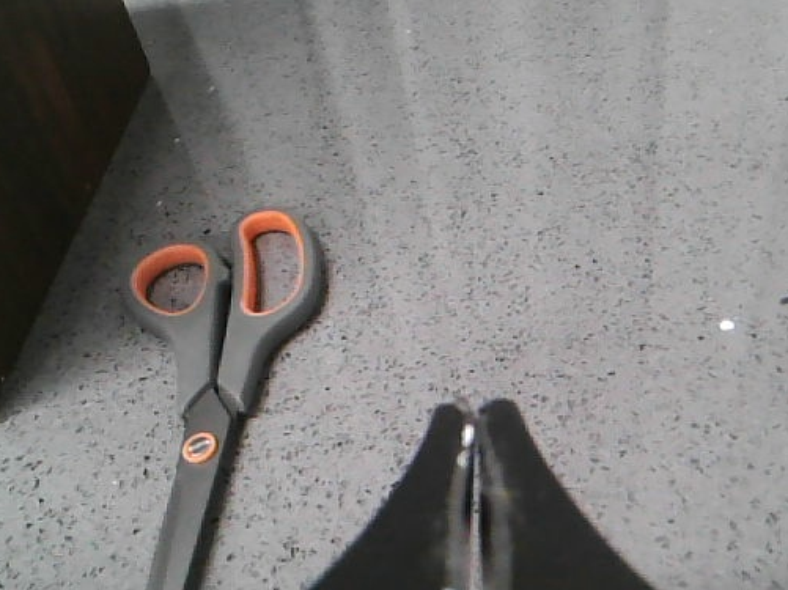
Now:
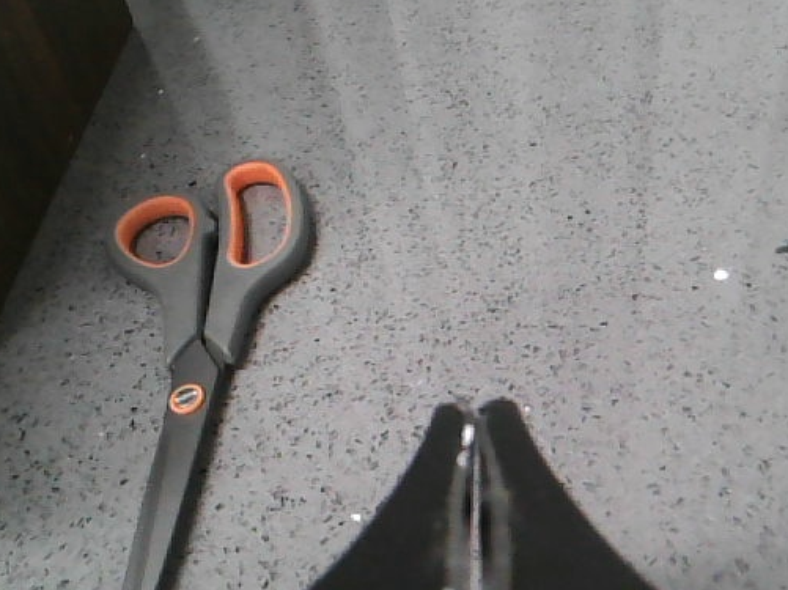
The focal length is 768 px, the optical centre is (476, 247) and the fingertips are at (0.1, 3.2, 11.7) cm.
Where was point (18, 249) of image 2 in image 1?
[35, 298]
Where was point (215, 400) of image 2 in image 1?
[227, 449]
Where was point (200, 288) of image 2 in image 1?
[213, 336]
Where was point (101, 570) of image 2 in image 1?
out of view
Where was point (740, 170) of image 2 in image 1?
[744, 220]
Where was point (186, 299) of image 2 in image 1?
[199, 347]
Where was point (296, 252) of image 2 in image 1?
[308, 300]
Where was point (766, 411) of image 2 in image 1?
[773, 463]
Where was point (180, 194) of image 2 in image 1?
[194, 242]
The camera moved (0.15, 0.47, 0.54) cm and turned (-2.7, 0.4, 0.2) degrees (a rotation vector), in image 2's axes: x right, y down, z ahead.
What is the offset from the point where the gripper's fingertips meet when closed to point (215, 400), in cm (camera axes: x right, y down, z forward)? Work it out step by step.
Match in image 1: (227, 449)
Lens distortion: small, but the parallax is too slight for a reliable depth
Depth by eye ≈ 24.7 cm
Right of the camera = (x − centre x) × depth / focal length = (215 − 476) × 24.7 / 768 = -8.4 cm
Down from the camera = (y − centre y) × depth / focal length = (400 − 247) × 24.7 / 768 = 4.9 cm
From the fingertips = (right, down, depth) − fingertips = (-8.4, 4.9, 24.7) − (0.1, 3.2, 11.7) = (-8.5, 1.7, 13.0) cm
Between the fingers? no
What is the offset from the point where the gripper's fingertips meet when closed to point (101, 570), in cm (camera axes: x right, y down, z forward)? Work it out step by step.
Match in image 1: out of view, so can't triangulate
Depth by eye ≈ 21.6 cm
Right of the camera ≈ -10.4 cm
Down from the camera ≈ 9.0 cm
From the fingertips = (right, down, depth) − fingertips = (-10.4, 9.0, 21.6) − (0.1, 3.2, 11.7) = (-10.5, 5.8, 9.9) cm
Between the fingers? no
